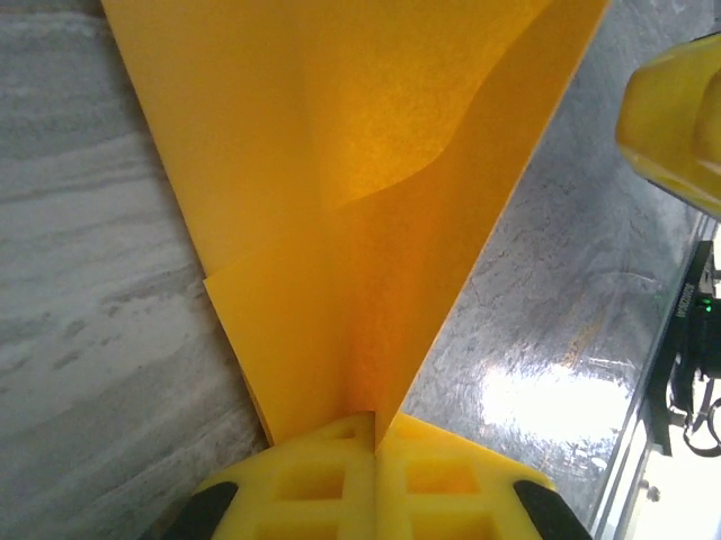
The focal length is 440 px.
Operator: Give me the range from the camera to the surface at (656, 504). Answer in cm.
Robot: about 30.8 cm
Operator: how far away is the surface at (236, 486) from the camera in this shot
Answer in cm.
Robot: about 6.3 cm
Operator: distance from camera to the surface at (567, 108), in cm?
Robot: about 17.3 cm
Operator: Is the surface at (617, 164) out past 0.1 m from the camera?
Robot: yes
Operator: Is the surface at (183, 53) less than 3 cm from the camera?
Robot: no
